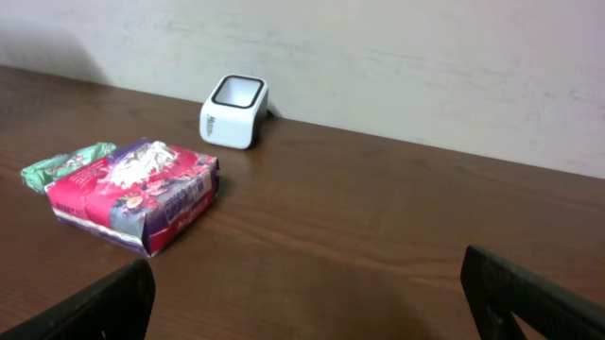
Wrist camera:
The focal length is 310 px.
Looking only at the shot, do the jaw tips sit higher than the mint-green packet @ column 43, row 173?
no
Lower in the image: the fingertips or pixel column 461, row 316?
pixel column 461, row 316
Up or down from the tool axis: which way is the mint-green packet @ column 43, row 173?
down
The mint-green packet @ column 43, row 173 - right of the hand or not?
no
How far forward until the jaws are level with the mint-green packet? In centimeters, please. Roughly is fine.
23cm
